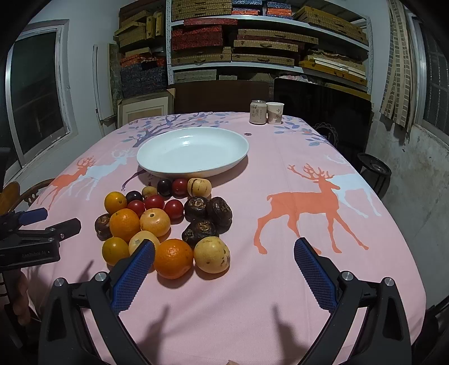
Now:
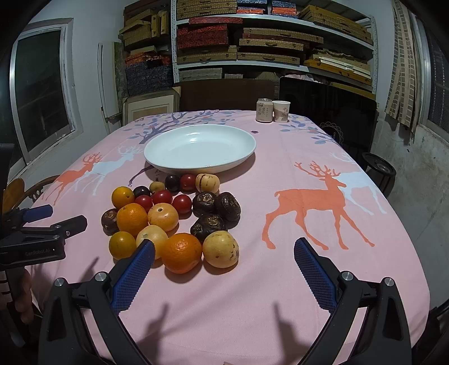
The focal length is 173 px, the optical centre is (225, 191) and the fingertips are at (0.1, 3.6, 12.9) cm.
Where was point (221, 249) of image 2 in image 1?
[212, 255]
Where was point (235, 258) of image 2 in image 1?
[226, 264]
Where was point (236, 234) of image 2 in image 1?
[227, 239]
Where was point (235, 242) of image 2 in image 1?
[226, 248]
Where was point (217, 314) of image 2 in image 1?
[209, 319]
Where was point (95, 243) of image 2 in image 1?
[89, 248]
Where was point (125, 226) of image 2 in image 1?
[118, 232]
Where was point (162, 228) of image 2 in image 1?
[153, 234]
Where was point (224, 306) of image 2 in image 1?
[216, 311]
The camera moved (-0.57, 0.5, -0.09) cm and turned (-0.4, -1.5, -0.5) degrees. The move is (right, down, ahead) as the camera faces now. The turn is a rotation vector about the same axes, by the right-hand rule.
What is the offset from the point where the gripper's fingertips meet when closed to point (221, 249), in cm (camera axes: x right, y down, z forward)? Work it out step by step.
Match in image 1: (212, 255)
Lens distortion: small
Without the rotation = (212, 255) rotated by (0.4, 1.5, 0.5) degrees = (216, 253)
Disparity in x = 216 - 221 = -5 px, too small to triangulate
Depth ≈ 16.5 cm
Right of the camera ≈ -0.4 cm
Down from the camera ≈ 5.8 cm
Offset = (right, down, depth) - fingertips = (-0.4, 5.8, 16.5) - (0.1, 3.6, 12.9) = (-0.5, 2.2, 3.6) cm
Between the fingers? no
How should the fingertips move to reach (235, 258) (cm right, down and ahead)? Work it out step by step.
Match in image 1: (226, 264)
Lens distortion: small
Without the rotation = (226, 264) rotated by (0.4, 1.5, 0.5) degrees = (230, 263)
Disparity in x = 230 - 235 = -5 px, too small to triangulate
Depth ≈ 17.3 cm
Right of the camera ≈ 1.0 cm
Down from the camera ≈ 7.0 cm
Offset = (right, down, depth) - fingertips = (1.0, 7.0, 17.3) - (0.1, 3.6, 12.9) = (0.9, 3.4, 4.4) cm
Between the fingers? no
